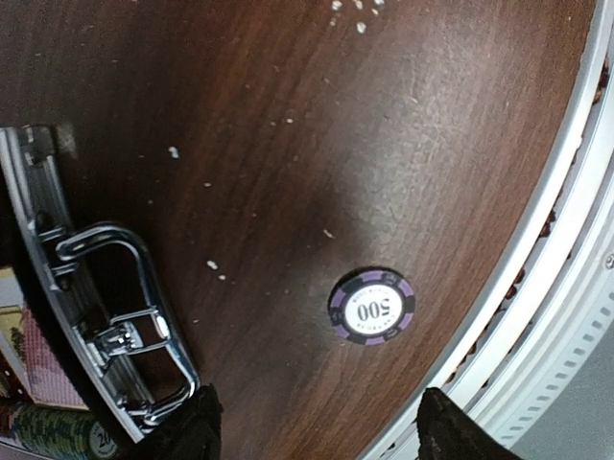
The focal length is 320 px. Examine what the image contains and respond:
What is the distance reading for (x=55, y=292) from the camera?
0.103 m

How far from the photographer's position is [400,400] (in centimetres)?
17.0

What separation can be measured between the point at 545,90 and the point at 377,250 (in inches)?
4.44

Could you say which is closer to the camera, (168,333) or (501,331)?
(168,333)

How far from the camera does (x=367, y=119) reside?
0.118m

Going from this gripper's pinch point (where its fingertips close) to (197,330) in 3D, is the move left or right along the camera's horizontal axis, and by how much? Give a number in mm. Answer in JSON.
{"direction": "left", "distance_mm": 59}

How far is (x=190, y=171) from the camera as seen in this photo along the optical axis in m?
0.121

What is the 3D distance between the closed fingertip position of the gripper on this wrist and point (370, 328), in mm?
60

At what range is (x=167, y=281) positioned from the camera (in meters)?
0.137

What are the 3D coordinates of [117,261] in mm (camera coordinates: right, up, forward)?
(-92, -10, 132)

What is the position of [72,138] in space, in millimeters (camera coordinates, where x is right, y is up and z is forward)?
(-109, 46, 112)

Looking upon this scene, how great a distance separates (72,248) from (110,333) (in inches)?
1.64

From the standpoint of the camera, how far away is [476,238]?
5.40 inches

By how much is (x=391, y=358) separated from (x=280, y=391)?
6.2 centimetres

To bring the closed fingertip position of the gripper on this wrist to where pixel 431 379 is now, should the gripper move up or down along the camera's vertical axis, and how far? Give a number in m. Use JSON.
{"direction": "down", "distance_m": 0.027}

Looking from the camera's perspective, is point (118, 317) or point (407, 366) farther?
point (407, 366)

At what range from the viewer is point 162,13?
98 millimetres

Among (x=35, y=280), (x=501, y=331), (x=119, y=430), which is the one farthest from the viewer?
(x=501, y=331)

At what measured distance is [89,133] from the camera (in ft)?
0.369

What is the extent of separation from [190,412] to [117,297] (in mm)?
92

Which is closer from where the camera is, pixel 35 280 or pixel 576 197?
pixel 35 280

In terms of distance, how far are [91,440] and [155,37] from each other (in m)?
0.212

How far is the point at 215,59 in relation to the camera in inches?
4.23

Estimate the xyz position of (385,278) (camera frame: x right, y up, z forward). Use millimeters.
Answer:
(30, -17, 138)

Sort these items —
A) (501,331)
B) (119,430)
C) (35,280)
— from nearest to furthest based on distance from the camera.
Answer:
(35,280) < (119,430) < (501,331)

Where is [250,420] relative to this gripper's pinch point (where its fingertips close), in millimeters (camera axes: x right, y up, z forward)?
(-40, -55, 77)

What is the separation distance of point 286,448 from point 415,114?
205 millimetres
